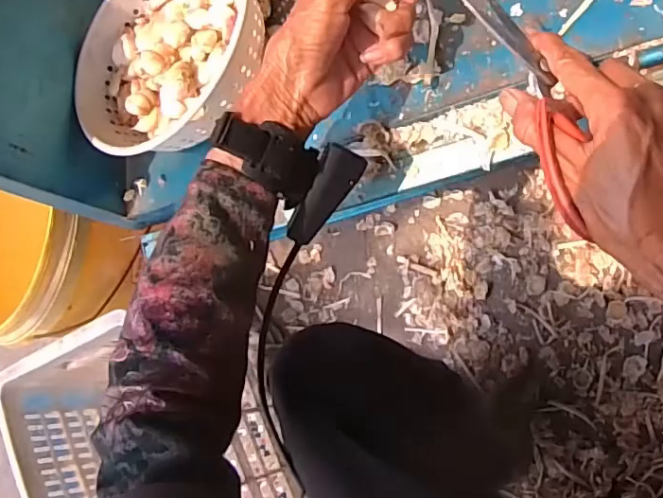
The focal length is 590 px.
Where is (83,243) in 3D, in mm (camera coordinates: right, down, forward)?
(-298, 3, 653)

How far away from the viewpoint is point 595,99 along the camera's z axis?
0.832 feet

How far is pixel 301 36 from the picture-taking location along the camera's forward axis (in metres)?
0.330

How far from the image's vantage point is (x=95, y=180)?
0.527m

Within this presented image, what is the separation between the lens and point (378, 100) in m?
0.438

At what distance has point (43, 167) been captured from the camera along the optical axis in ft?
1.539

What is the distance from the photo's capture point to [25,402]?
0.734 metres

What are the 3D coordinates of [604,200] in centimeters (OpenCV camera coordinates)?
(12.8, -2.0, 25.4)

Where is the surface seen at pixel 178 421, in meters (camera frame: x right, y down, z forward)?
(-0.086, 0.095, 0.304)

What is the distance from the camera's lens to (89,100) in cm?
51.3

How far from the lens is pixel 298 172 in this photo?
370 millimetres

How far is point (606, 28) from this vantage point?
358 mm
